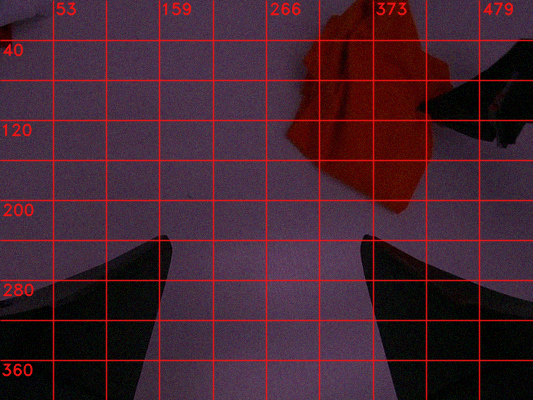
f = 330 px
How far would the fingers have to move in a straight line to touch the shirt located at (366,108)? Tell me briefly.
Around 263mm, I'd say.
